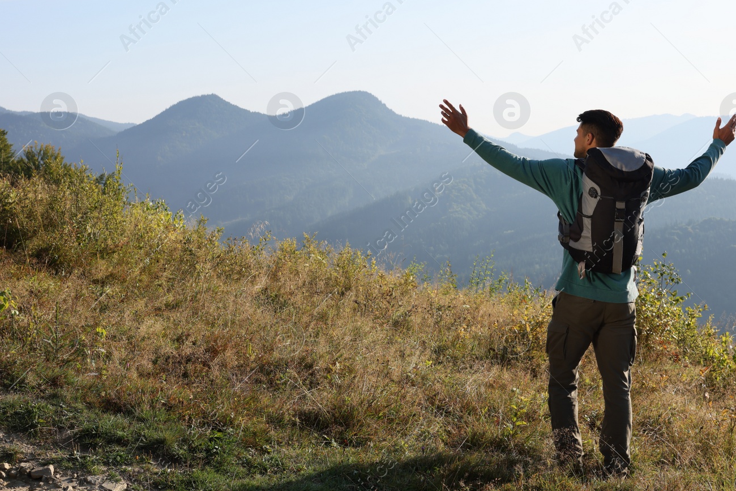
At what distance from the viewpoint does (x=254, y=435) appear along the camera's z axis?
3665 mm

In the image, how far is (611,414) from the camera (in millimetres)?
3506

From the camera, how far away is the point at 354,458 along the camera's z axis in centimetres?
357

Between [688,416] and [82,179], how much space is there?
24.7 feet

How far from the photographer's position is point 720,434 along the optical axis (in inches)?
162

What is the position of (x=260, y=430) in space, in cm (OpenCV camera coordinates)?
(-73, 127, 371)

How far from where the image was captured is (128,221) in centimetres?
726

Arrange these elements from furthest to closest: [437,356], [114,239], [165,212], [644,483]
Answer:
[165,212]
[114,239]
[437,356]
[644,483]

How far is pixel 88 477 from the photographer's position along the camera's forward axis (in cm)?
313

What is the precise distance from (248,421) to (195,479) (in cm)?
61

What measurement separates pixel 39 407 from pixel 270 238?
4978mm

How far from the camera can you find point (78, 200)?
6.82 metres

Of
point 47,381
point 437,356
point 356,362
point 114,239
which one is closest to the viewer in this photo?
point 47,381

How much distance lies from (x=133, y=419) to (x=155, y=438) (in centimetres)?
30

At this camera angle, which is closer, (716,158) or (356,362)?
(716,158)

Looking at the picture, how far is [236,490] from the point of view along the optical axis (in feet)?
10.2

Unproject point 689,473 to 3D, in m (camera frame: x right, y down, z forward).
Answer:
(2.21, 1.56, 3.52)

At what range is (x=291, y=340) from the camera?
198 inches

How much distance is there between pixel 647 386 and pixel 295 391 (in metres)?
3.43

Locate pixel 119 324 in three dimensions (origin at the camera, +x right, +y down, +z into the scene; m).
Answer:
(-2.20, 0.70, 4.83)

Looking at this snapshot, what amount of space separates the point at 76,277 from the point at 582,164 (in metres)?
5.16

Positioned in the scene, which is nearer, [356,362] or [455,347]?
[356,362]

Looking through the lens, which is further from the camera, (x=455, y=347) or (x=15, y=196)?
(x=15, y=196)
